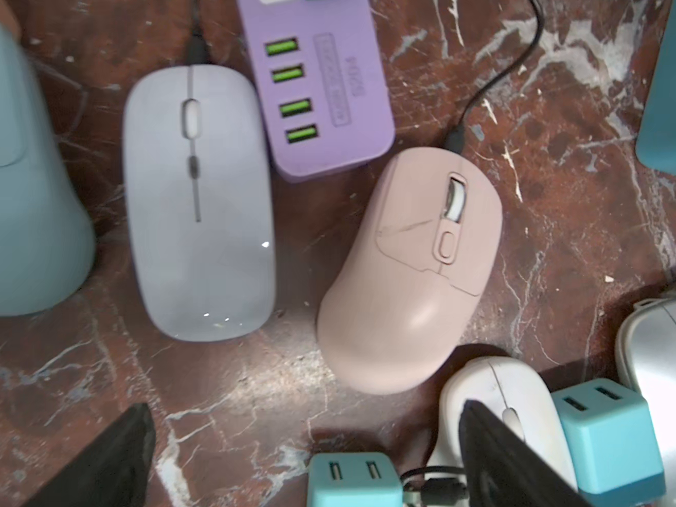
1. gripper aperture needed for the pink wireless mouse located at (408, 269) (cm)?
5.7 cm
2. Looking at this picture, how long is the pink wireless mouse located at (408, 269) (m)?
0.108 m
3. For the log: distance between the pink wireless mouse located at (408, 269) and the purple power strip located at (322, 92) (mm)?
73 mm
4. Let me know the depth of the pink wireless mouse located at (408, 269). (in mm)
138 mm
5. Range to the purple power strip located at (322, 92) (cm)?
13.4 cm
